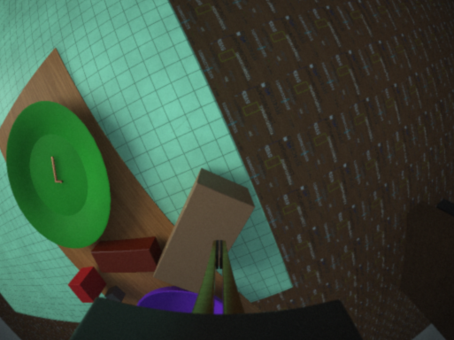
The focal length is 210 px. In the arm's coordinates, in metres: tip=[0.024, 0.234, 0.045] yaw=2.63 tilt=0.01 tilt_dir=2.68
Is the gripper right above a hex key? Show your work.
Hex key: pixel (54, 171)
Spot straight below the gripper: (219, 224)
Error right in the image ≈ -0.230 m
Error up in the image ≈ 0.032 m
Image right, in the arm's axes = (cos(yaw), sin(yaw)) = (cos(2.63), sin(2.63)) = (-0.872, 0.490)
Image up, in the arm's axes = (-sin(yaw), cos(yaw)) = (-0.490, -0.872)
Move = error right × image right + error up × image up = -0.230 × (-0.872, 0.490) + 0.032 × (-0.490, -0.872) = (0.185, -0.141) m
Target = tip + move = (0.024, 0.234) + (0.185, -0.141) = (0.209, 0.093) m
Length of the move = √(0.185² + (-0.141)²) = 0.233 m
Lined up (within 0.02 m)? 0.233 ≥ 0.02, so no
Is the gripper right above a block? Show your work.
Block: pixel (202, 225)
Spot straight below the gripper: (219, 224)
Error right in the image ≈ -0.016 m
Error up in the image ≈ -0.001 m
Image right, in the arm's axes = (cos(yaw), sin(yaw)) = (cos(2.63), sin(2.63)) = (-0.872, 0.490)
Image up, in the arm's axes = (-sin(yaw), cos(yaw)) = (-0.490, -0.872)
Move = error right × image right + error up × image up = -0.016 × (-0.872, 0.490) + (-0.001) × (-0.490, -0.872) = (0.014, -0.007) m
Target = tip + move = (0.024, 0.234) + (0.014, -0.007) = (0.038, 0.227) m
Length of the move = √(0.014² + (-0.007)²) = 0.016 m
Lined up (within 0.02 m)? 0.016 < 0.02, so yes
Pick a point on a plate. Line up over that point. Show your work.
Plate: pixel (75, 165)
Spot straight below the gripper: (219, 224)
Error right in the image ≈ -0.189 m
Error up in the image ≈ 0.043 m
Image right, in the arm's axes = (cos(yaw), sin(yaw)) = (cos(2.63), sin(2.63)) = (-0.872, 0.490)
Image up, in the arm's axes = (-sin(yaw), cos(yaw)) = (-0.490, -0.872)
Move = error right × image right + error up × image up = -0.189 × (-0.872, 0.490) + 0.043 × (-0.490, -0.872) = (0.144, -0.130) m
Target = tip + move = (0.024, 0.234) + (0.144, -0.130) = (0.168, 0.104) m
Length of the move = √(0.144² + (-0.130)²) = 0.194 m
Lined up already (within 0.02 m)? 0.194 ≥ 0.02, so no
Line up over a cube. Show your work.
Cube: pixel (115, 294)
Spot straight below the gripper: (219, 224)
Error right in the image ≈ -0.164 m
Error up in the image ≈ -0.170 m
Image right, in the arm's axes = (cos(yaw), sin(yaw)) = (cos(2.63), sin(2.63)) = (-0.872, 0.490)
Image up, in the arm's axes = (-sin(yaw), cos(yaw)) = (-0.490, -0.872)
Move = error right × image right + error up × image up = -0.164 × (-0.872, 0.490) + (-0.170) × (-0.490, -0.872) = (0.226, 0.068) m
Target = tip + move = (0.024, 0.234) + (0.226, 0.068) = (0.250, 0.302) m
Length of the move = √(0.226² + 0.068²) = 0.236 m
Lined up already (within 0.02 m)? 0.236 ≥ 0.02, so no
